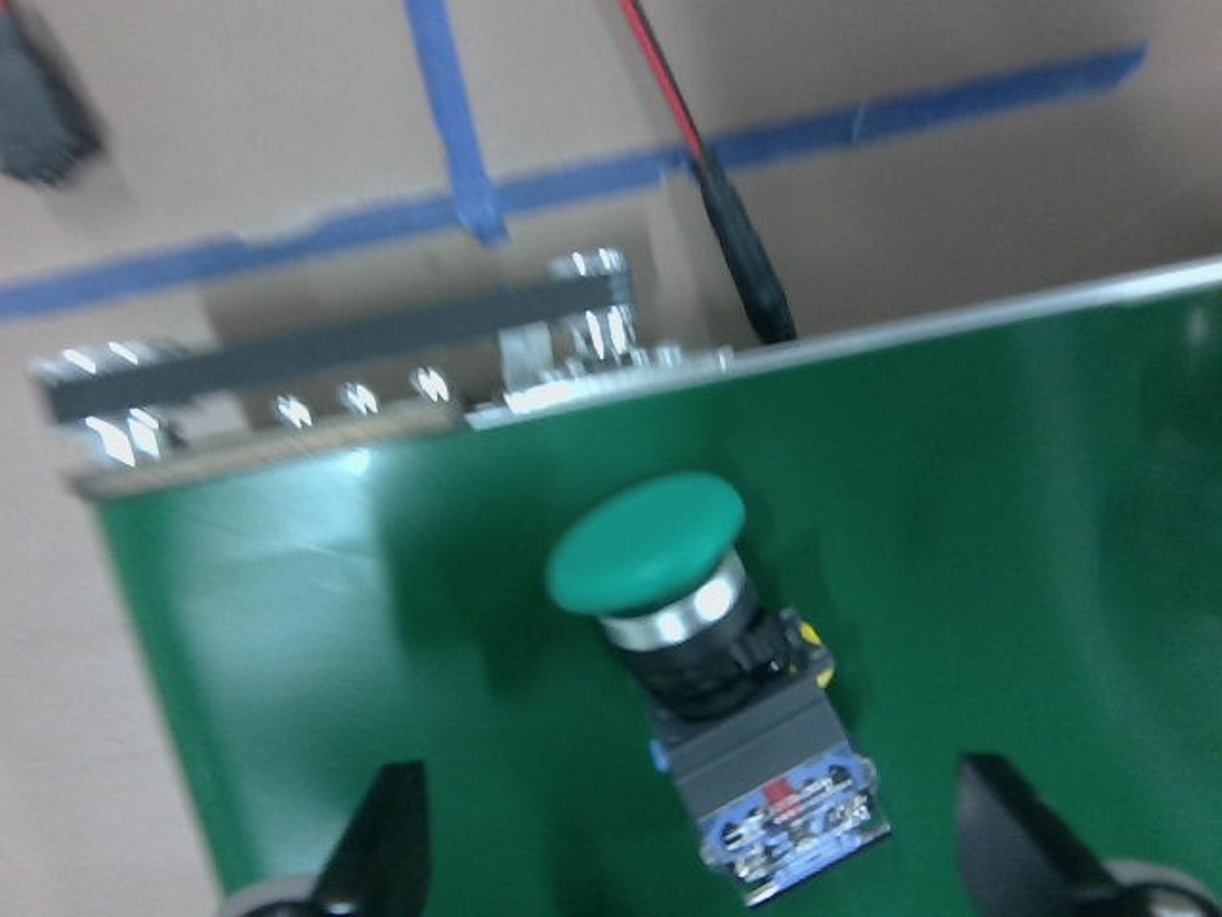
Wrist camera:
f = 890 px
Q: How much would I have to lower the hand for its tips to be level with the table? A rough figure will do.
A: Approx. 10 centimetres
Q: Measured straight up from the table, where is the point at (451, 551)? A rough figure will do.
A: Approx. 8 centimetres
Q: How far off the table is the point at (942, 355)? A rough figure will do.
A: Approx. 8 centimetres
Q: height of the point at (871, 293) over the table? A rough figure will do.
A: Approx. 0 centimetres
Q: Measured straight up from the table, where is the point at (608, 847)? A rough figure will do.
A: Approx. 8 centimetres
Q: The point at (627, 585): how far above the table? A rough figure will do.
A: Approx. 8 centimetres
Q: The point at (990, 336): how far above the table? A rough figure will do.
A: Approx. 8 centimetres
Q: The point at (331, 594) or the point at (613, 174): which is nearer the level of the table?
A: The point at (613, 174)
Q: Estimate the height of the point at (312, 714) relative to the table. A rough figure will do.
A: Approx. 8 centimetres
